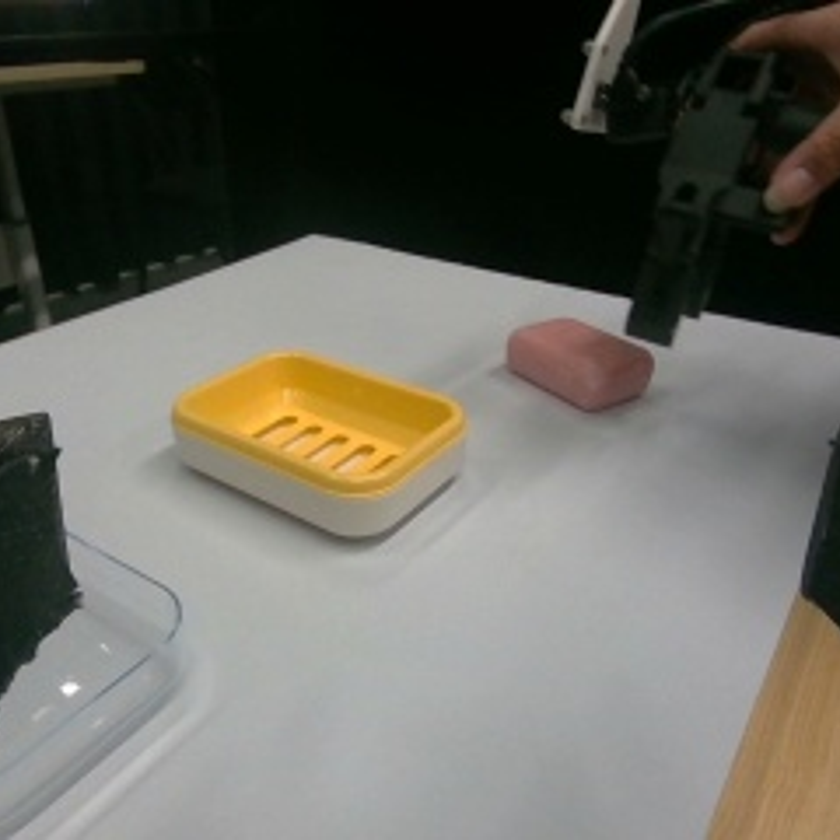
Along whichever side is longest, how long is the pink soap bar, in millimeters?
80 millimetres
Am I right that the yellow soap dish is wider than 200 millimetres? Reply YES or NO.
NO
Estimate how far from the lens the pink soap bar is. Give it in millimeters.
430 millimetres
